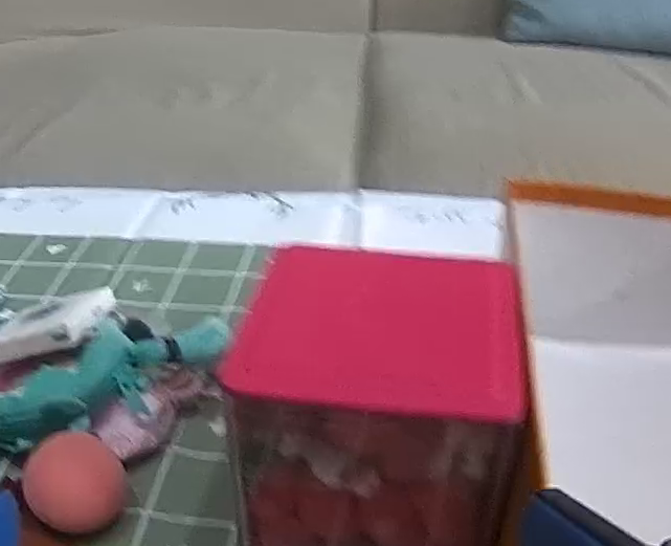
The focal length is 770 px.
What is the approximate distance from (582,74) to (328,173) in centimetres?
41.9

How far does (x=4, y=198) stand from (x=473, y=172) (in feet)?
1.479

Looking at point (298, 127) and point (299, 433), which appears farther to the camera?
point (298, 127)

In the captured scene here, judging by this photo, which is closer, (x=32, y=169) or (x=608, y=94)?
(x=32, y=169)

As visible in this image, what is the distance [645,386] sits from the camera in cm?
46.4

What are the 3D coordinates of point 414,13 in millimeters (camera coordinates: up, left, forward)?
(432, -135, 1259)

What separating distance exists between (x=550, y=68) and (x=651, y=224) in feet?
1.945

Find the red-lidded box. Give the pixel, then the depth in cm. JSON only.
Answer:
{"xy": [380, 420], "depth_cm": 28.6}

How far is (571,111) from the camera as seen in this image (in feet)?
2.807

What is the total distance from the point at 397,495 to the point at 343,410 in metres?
0.055

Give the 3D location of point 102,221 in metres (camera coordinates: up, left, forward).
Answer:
(0.045, 0.199, 0.652)

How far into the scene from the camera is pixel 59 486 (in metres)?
0.346

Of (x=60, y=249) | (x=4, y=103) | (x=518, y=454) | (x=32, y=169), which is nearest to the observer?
(x=518, y=454)

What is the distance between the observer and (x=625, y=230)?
455 millimetres

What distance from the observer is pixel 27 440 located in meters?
0.388

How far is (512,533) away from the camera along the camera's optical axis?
284mm

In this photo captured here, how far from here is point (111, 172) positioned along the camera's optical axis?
752mm

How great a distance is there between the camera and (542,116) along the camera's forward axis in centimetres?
84.8
